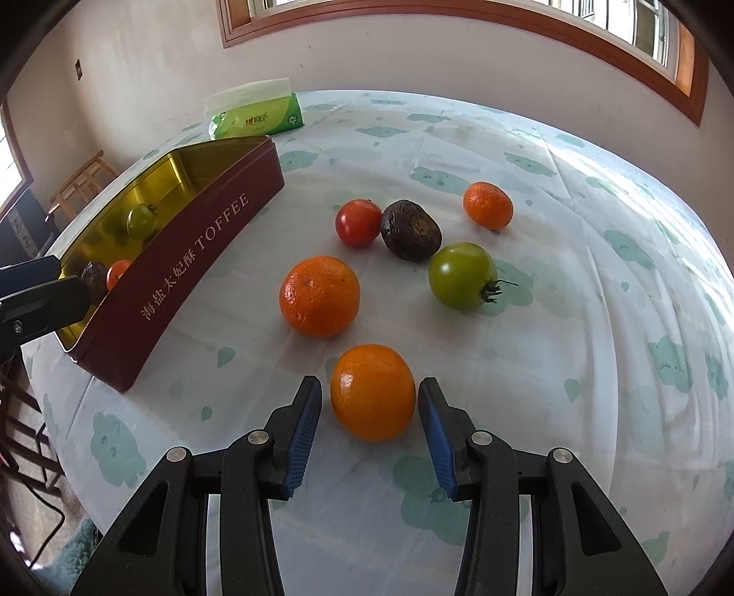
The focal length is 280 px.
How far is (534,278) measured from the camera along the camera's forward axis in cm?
16.3

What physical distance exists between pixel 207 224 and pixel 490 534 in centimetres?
21.7

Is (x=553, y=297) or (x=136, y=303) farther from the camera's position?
(x=553, y=297)

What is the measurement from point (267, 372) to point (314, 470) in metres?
0.055

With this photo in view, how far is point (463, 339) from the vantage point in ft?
0.467

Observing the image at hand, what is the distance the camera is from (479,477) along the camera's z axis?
0.064 m

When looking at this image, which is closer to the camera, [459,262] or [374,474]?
[374,474]

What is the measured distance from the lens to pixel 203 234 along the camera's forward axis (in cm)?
16.8

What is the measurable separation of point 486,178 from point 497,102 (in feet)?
1.836

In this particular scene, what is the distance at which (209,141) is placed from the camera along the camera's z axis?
0.227 meters

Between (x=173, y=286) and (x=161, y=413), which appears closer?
(x=161, y=413)

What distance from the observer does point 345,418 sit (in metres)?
0.103

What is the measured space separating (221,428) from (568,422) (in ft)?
0.578

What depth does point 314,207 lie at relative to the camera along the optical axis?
0.215 meters

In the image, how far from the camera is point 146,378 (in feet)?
0.441

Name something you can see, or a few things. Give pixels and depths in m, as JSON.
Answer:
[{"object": "red tomato", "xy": [358, 223], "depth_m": 0.166}, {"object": "green tissue pack", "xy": [255, 115], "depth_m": 0.301}, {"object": "gold-lined toffee tin", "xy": [197, 257], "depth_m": 0.170}, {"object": "dark fruit", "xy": [411, 231], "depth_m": 0.157}, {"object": "green tomato", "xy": [462, 275], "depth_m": 0.130}]

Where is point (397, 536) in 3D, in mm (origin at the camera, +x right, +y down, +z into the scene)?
(12, 95, 90)

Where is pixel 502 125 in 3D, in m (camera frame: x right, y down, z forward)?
(0.215, -0.298, 0.345)
